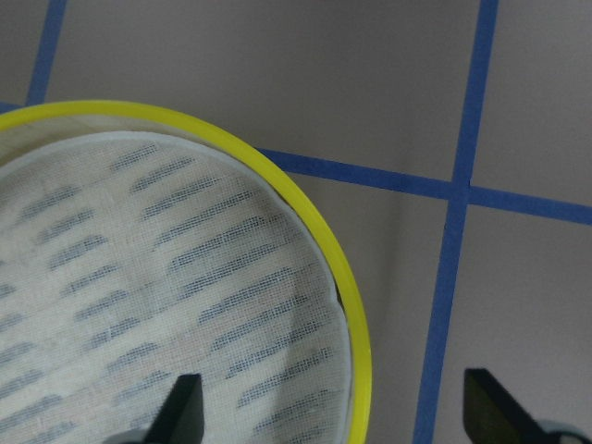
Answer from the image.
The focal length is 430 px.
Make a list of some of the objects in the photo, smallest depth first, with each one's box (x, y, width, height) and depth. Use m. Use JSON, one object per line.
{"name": "yellow round tray", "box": [0, 101, 372, 343], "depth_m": 0.180}
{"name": "white striped cloth", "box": [0, 131, 352, 313], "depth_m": 0.204}

